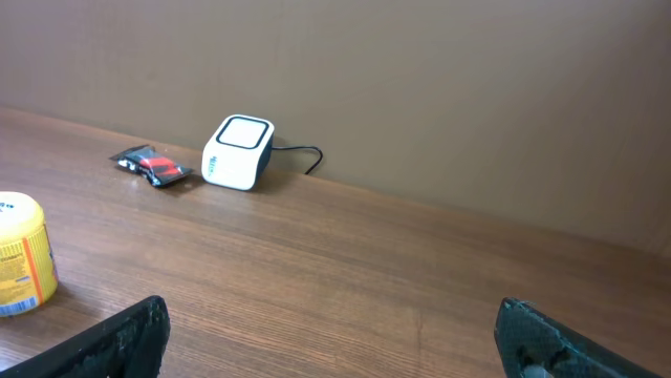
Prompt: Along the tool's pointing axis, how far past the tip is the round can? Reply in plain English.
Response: Moving straight along its axis, the tool tip reaches the level of the round can after 5.8 inches.

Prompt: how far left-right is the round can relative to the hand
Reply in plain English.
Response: The side-to-side move that centers the gripper on the round can is 9.9 inches to the left.

